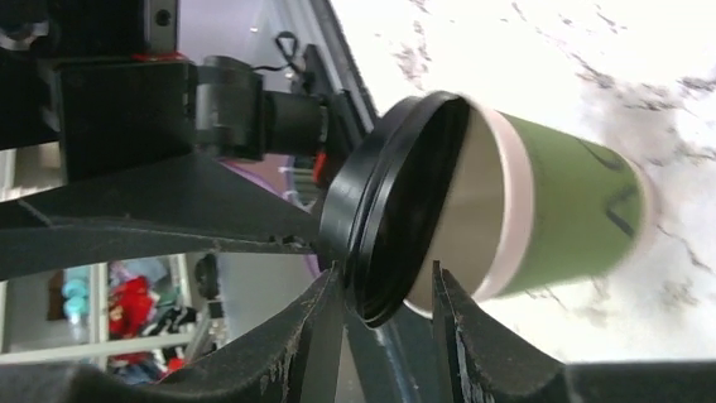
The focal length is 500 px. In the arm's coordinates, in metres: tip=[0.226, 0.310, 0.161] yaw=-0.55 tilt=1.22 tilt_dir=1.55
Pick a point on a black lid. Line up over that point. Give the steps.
Black lid: at (383, 206)
Where the gripper would land: (474, 275)
Gap right in the picture: about 0.006 m (as if seen from straight overhead; perspective puts the point's pixel left of the landing spot)
Gap up in the picture: about 0.021 m
Picture right, in the arm's axes = (cos(yaw), sin(yaw)) = (cos(-0.55), sin(-0.55)) = (0.853, -0.523)
Picture up, in the arm's axes = (-sin(yaw), cos(yaw)) = (0.523, 0.853)
Move = gap right * picture right + gap up * picture up = 0.006 * (0.853, -0.523) + 0.021 * (0.523, 0.853) = (0.016, 0.015) m
New position = tip + move = (0.226, 0.310) + (0.016, 0.015) = (0.242, 0.325) m
Length of the move = sqrt(0.016^2 + 0.015^2) = 0.022 m
Lined up before the move (within 0.02 m)? 0.022 >= 0.02, so no
